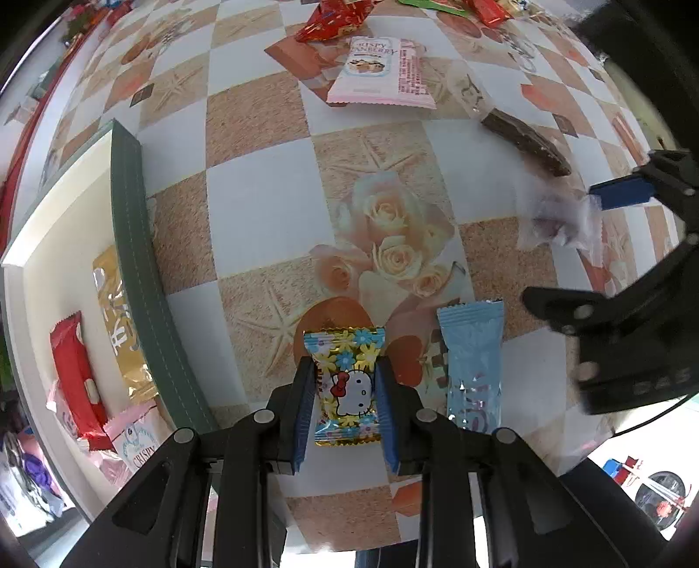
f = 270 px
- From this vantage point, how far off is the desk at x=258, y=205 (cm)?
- Its depth is about 12.3 cm.
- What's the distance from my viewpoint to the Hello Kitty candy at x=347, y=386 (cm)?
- I'd say 11.0 cm.
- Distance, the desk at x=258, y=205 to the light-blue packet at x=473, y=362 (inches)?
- roughly 5.0 in
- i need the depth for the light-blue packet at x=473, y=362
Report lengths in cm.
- Approximately 11.2 cm.
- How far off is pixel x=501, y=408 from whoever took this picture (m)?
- Roughly 0.121 m.
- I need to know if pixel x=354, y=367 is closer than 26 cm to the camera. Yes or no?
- Yes
